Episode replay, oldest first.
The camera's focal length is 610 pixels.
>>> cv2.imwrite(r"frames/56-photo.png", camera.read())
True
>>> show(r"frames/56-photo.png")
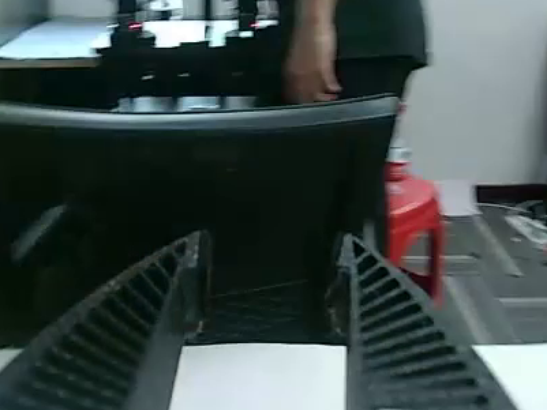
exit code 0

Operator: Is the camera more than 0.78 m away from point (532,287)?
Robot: yes
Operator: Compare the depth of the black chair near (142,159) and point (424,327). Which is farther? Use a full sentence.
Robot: Comparing point (424,327) and the black chair near (142,159), the more distant object is the black chair near (142,159).
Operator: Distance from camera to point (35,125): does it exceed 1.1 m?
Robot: no
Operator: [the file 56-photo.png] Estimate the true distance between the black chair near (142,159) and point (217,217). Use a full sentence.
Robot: distance from the black chair near (142,159) to point (217,217) is roughly 0.101 m
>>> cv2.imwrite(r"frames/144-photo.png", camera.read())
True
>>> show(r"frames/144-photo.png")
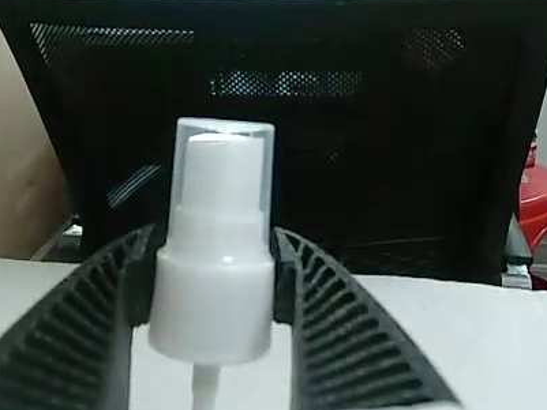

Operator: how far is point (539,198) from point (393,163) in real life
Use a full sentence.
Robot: The actual distance between point (393,163) and point (539,198) is close to 0.870 m.
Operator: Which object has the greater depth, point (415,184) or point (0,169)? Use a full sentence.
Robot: Of the two, point (415,184) and point (0,169), the farther is point (0,169).
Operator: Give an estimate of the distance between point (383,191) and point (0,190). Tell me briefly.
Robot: Going straight from point (383,191) to point (0,190) covers 0.880 m.
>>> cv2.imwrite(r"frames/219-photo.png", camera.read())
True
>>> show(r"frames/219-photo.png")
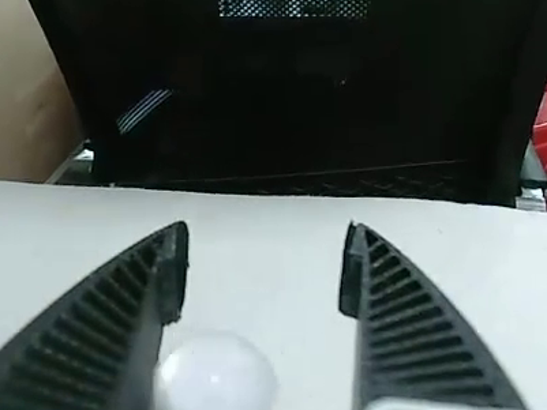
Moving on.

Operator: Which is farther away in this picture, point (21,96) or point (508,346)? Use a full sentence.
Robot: Out of point (21,96) and point (508,346), the one further from the camera is point (21,96).
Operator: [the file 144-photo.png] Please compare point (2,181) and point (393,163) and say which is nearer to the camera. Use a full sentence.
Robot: Measured from the camera, the closer of point (2,181) and point (393,163) is point (393,163).
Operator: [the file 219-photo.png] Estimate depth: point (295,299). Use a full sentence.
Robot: From where the picture was taken, point (295,299) is about 0.349 m away.
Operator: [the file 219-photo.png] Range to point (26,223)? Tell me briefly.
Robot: Point (26,223) sits 0.423 m from the camera.
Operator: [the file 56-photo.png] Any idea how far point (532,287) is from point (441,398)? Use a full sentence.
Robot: A string stretched from point (532,287) to point (441,398) would measure 2.009 m.
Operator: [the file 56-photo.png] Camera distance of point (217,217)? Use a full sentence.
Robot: Relative to the camera, point (217,217) sits at a depth of 0.619 m.
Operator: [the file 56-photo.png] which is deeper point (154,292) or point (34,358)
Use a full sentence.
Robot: Comparing point (154,292) with point (34,358), the object at greater depth is point (154,292).
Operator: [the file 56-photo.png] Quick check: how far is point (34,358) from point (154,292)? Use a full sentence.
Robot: Taking depth into account, point (34,358) and point (154,292) are 0.025 m apart.
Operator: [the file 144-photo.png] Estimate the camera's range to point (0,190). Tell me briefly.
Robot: Point (0,190) lies at roughly 1.167 m from the camera.
